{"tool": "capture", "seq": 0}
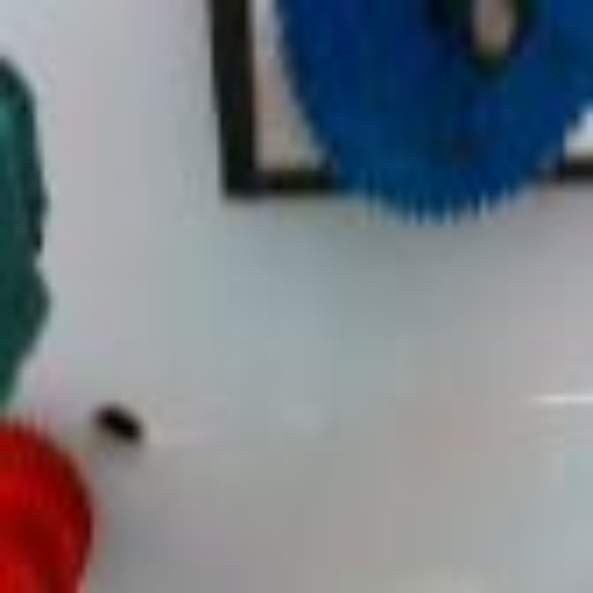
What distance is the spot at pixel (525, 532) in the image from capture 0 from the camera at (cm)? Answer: Looking through the camera, the spot at pixel (525, 532) in the image from capture 0 is about 36.1 centimeters away.
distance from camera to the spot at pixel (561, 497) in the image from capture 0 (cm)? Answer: The spot at pixel (561, 497) in the image from capture 0 is at a depth of 35.2 centimeters.
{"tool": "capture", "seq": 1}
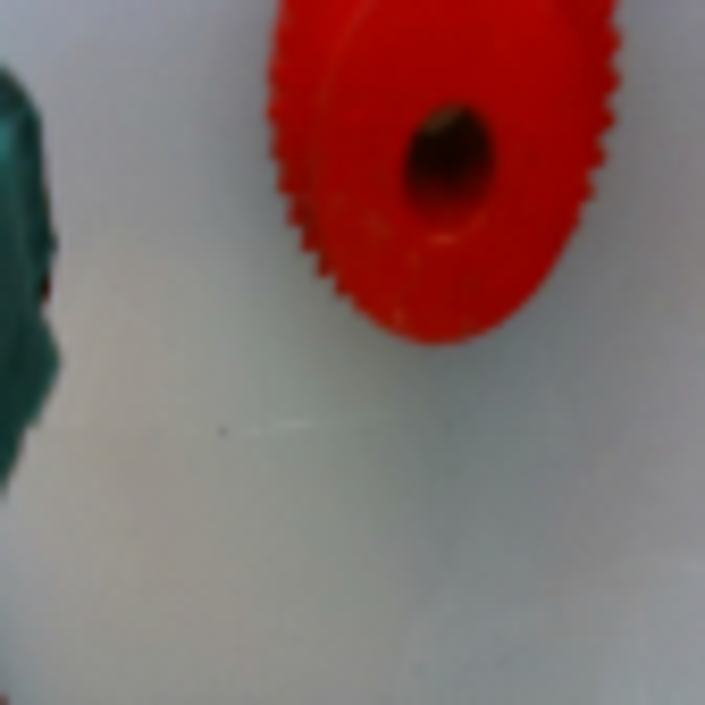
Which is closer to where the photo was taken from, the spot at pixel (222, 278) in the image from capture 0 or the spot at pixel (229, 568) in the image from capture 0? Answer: Depth-wise, of the spot at pixel (222, 278) in the image from capture 0 and the spot at pixel (229, 568) in the image from capture 0, the nearer is the spot at pixel (222, 278) in the image from capture 0.
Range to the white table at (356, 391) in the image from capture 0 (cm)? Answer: Seen from the camera, the white table at (356, 391) in the image from capture 0 lies at a depth of 34.2 centimeters.
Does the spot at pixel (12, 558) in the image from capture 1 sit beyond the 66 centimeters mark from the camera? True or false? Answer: False.
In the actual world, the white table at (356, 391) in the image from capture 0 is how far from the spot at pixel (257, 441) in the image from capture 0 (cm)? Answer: A string stretched from the white table at (356, 391) in the image from capture 0 to the spot at pixel (257, 441) in the image from capture 0 would measure 7.8 centimeters.
